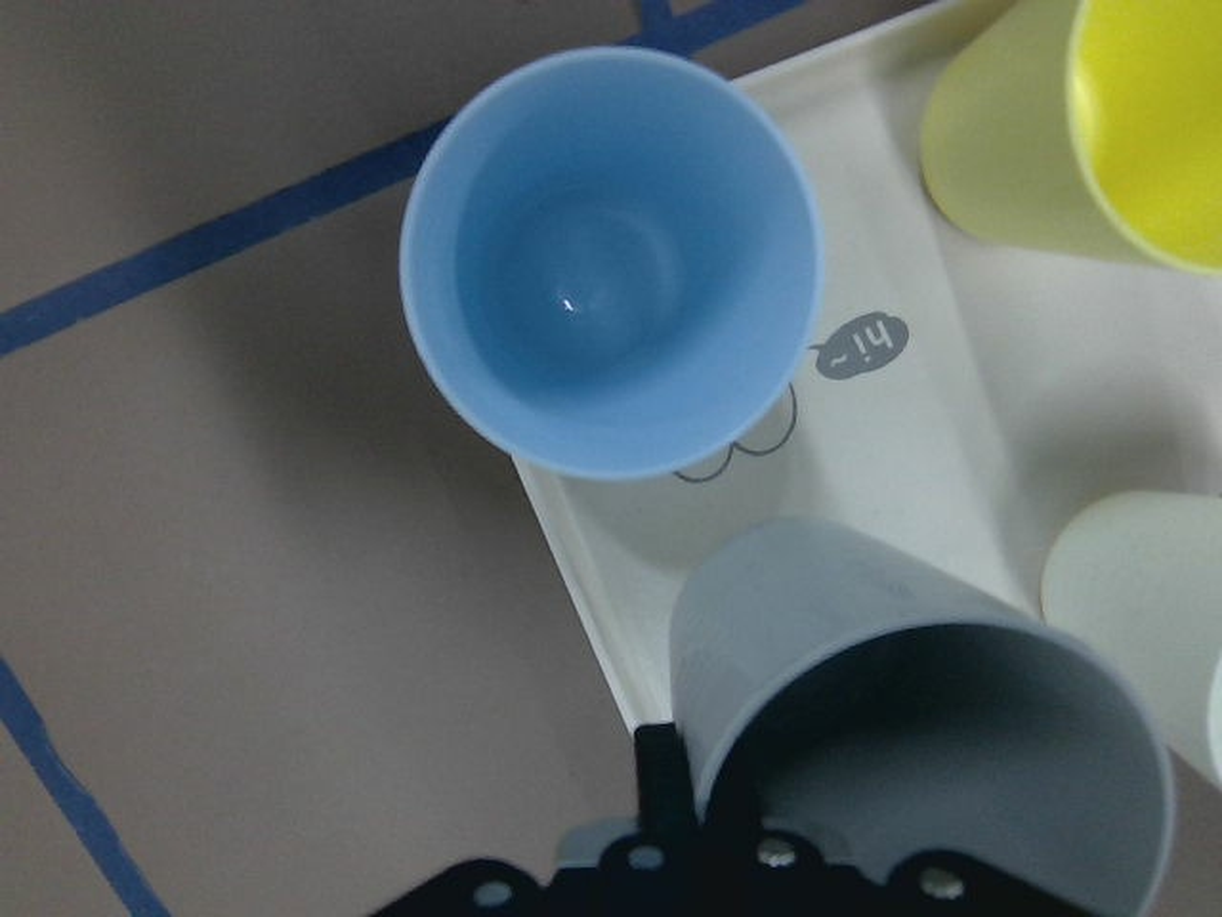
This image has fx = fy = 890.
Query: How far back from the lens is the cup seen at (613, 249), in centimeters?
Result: Maybe 23.3 cm.
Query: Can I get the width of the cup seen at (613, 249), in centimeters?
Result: I'd put it at 7.3 cm.
